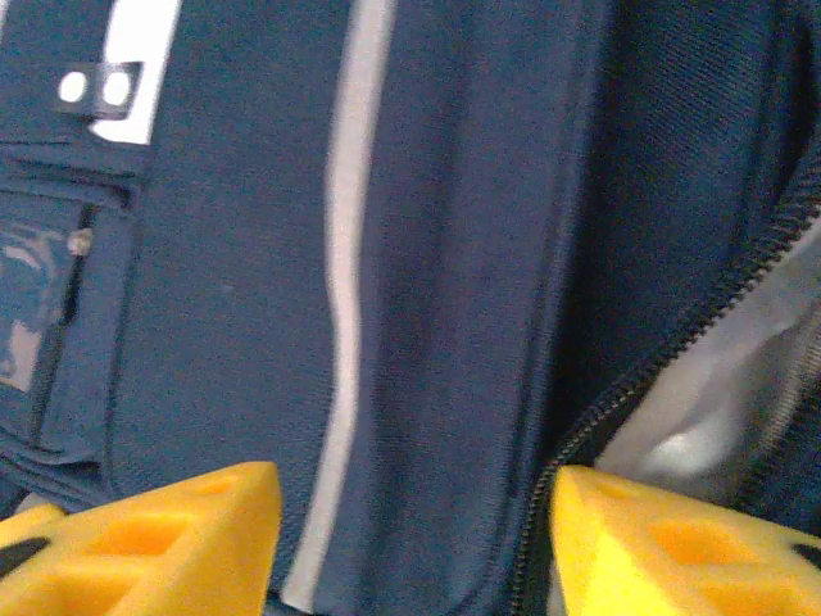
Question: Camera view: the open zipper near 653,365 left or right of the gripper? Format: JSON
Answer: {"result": "right"}

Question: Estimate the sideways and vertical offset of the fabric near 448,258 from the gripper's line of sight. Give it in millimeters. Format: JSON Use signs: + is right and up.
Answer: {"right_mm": 7, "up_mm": 31}

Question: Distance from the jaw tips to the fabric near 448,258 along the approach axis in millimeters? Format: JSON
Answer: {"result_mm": 37}

